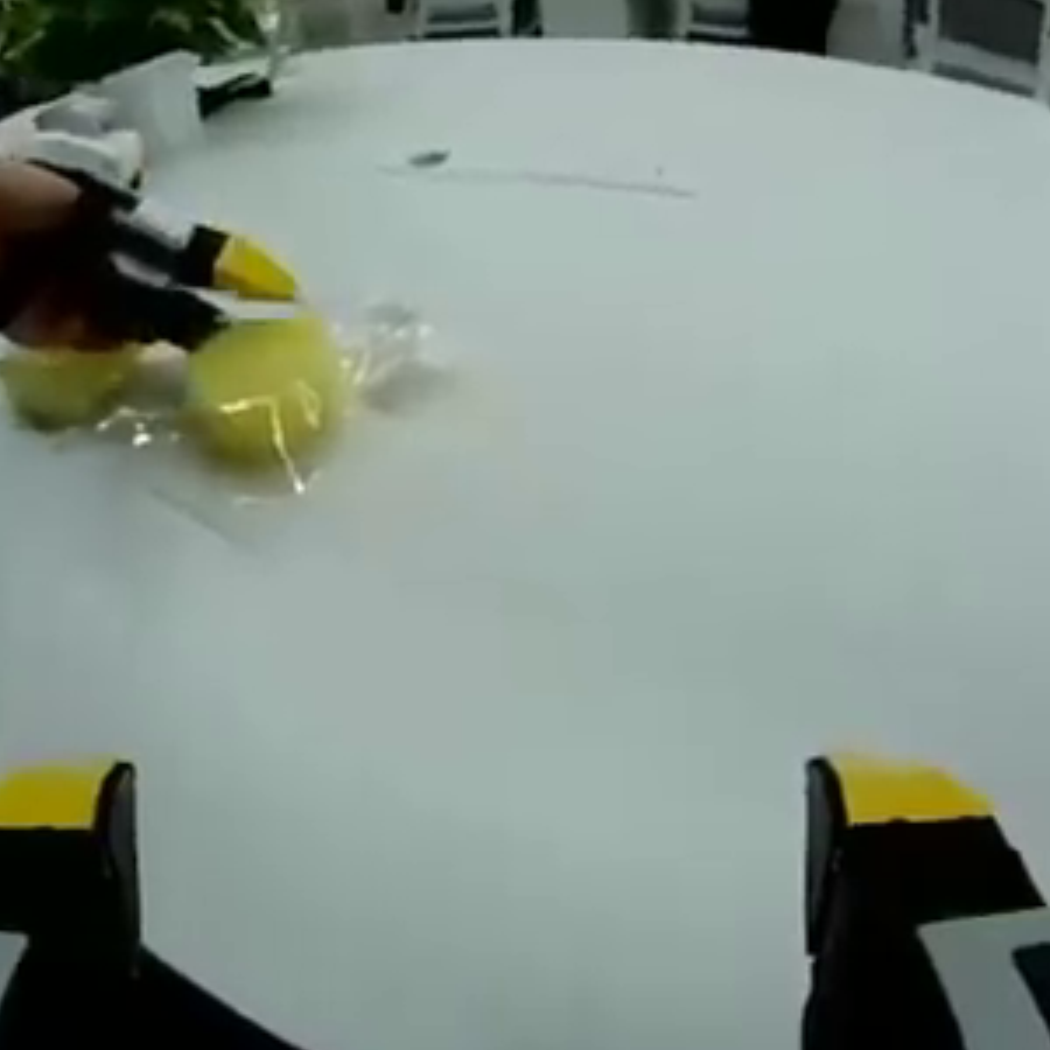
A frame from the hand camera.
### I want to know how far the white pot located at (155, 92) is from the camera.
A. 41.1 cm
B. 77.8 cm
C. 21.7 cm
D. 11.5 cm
B

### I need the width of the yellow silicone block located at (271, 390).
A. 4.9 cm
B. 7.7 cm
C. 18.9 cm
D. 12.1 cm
B

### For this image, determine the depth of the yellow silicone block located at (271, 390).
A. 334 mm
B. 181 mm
A

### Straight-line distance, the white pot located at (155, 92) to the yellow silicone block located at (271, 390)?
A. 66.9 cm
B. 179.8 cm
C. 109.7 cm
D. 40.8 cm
A

